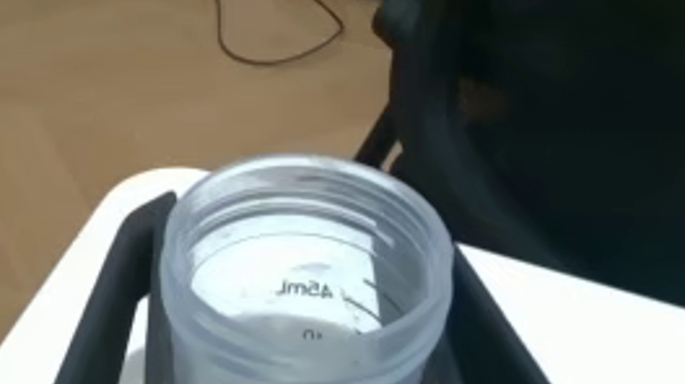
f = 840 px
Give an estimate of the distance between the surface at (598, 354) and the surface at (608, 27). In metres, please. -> 0.261m or so.
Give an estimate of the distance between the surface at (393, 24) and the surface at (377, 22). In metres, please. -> 0.019m or so.
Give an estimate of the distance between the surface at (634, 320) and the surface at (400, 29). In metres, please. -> 0.419m or so.
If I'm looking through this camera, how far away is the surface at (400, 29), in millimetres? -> It's about 663mm away.
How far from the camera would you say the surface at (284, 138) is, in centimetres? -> I'd say 143.1cm.
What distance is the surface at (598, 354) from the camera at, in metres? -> Depth: 0.266m.
